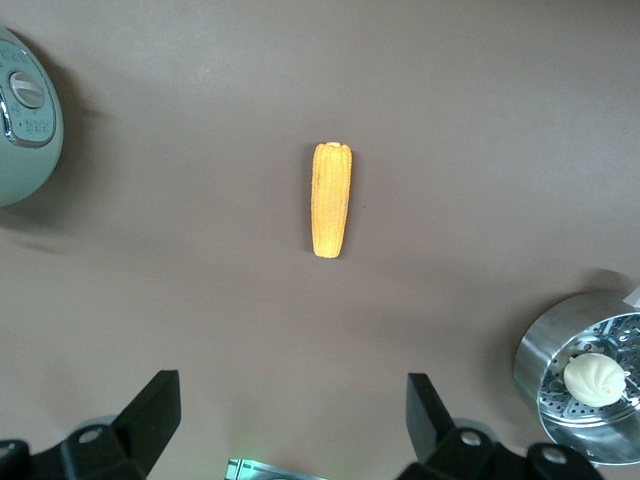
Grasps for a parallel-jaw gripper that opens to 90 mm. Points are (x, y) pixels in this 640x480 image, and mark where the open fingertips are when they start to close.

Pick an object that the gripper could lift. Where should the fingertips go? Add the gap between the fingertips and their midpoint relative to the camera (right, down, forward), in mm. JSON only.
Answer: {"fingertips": [[305, 199], [354, 201]], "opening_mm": 69, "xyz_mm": [10, -57, 539]}

